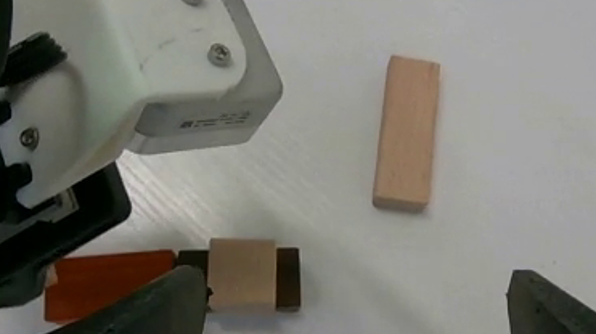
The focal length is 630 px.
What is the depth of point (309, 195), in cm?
35.7
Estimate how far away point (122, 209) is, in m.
0.19
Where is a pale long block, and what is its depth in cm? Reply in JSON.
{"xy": [402, 187], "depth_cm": 35.2}
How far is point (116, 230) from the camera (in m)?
0.34
